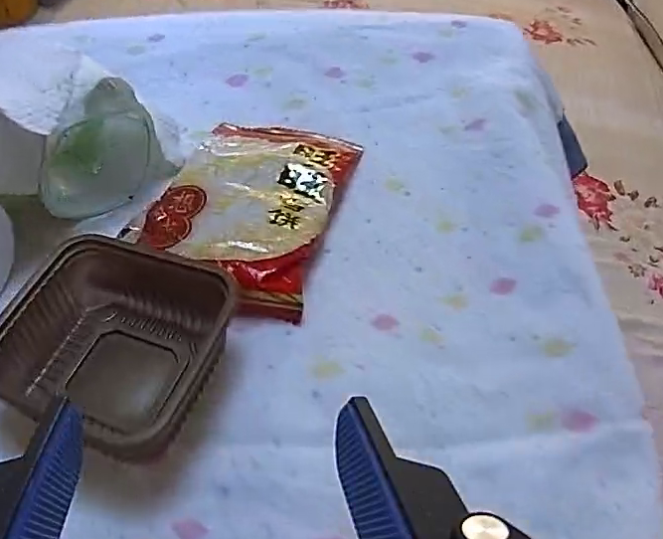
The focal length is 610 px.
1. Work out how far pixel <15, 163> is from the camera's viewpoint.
~19.4 cm.
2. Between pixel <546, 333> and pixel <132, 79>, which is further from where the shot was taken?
Pixel <132, 79>.
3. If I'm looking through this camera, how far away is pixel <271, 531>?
~16.2 cm.
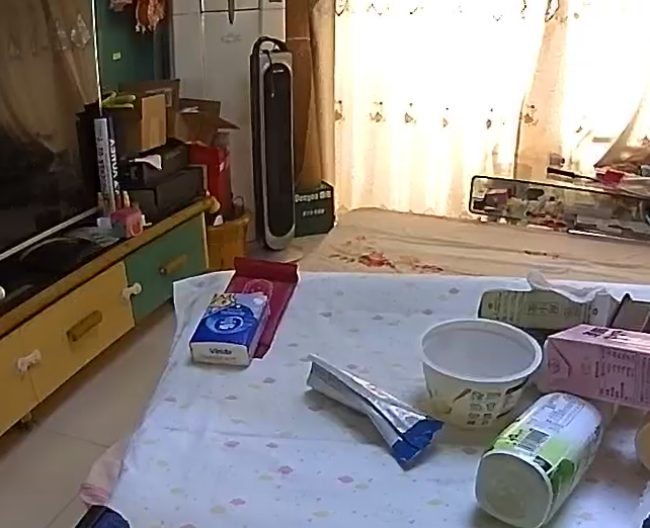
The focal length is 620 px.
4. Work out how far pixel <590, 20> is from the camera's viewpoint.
~255.5 cm.
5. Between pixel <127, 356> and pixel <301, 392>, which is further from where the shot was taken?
Pixel <127, 356>.
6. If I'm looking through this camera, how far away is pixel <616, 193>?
~251.9 cm.
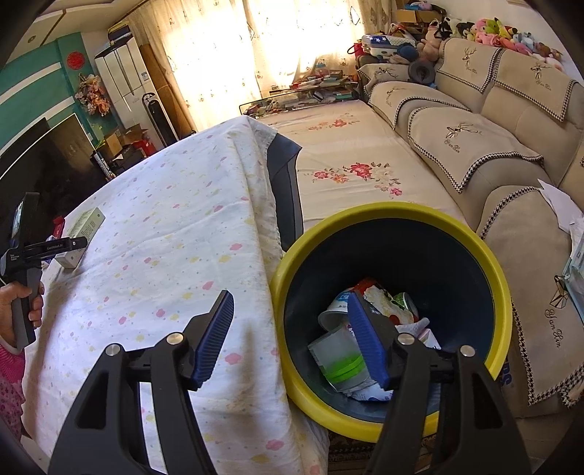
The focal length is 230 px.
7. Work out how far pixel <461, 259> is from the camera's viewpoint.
~18.9 cm.
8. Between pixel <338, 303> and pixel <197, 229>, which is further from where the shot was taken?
Pixel <338, 303>.
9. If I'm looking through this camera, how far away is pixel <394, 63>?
~131.5 cm.
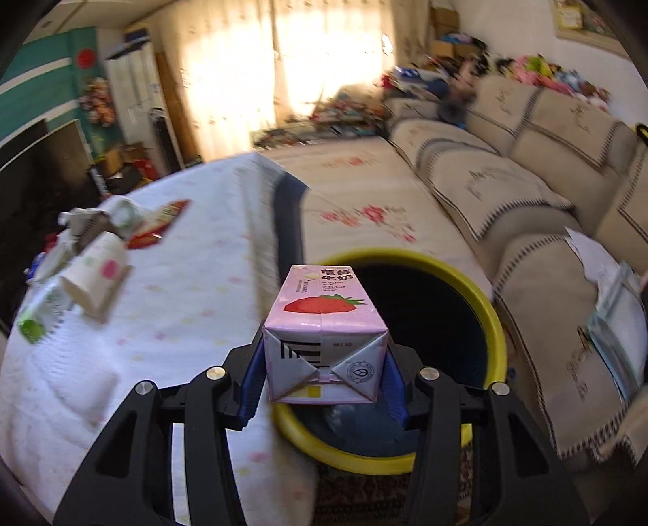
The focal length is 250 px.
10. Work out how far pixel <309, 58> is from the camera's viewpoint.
~186.9 cm.
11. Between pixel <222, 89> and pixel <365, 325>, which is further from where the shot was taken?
Pixel <222, 89>.
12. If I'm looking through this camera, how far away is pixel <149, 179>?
~183.5 cm.
